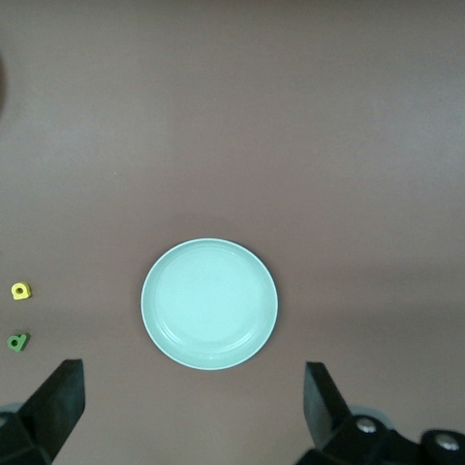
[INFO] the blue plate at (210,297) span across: 7.8 inches
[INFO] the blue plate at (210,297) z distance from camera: 22.1 inches
